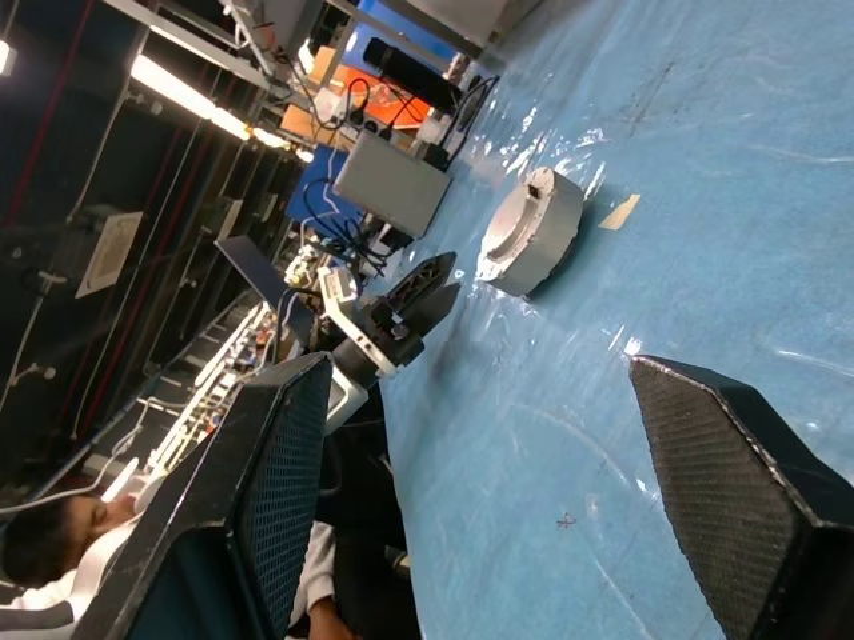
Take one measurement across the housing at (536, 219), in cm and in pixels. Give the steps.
Actual size: about 8.4 cm
Edge pixels: (498, 288), (562, 175)
Size in pixels = sqrt((562 - 498)^2 + (288 - 175)^2) = 130 px
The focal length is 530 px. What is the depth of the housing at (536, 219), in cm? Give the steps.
Depth = focal length * actual size / size in pixels = 530 * 8.4 / 130 = 34.2 cm
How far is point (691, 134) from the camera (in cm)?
27.8
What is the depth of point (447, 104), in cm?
121.7
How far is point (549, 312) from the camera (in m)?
0.332
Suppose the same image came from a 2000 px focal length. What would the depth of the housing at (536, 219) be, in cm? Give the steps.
Depth = focal length * actual size / size in pixels = 2000 * 8.4 / 130 = 129.2 cm
